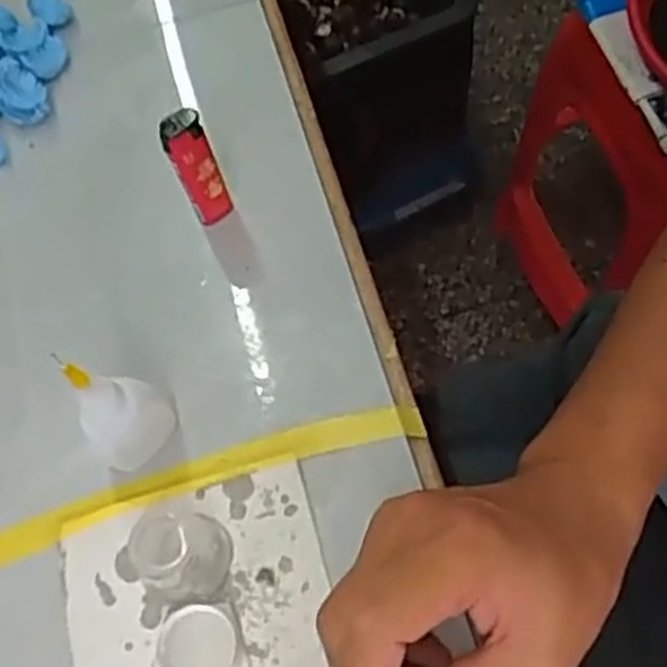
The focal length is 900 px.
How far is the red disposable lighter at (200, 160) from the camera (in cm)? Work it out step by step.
Opposite edges: (173, 113), (216, 223)
Real size ~ 5.7 cm
Apparent size = sqrt((216 - 173)**2 + (223 - 113)**2) = 118 px
Distance = focal length * real size / apparent size = 900 * 5.7 / 118 = 43.5 cm
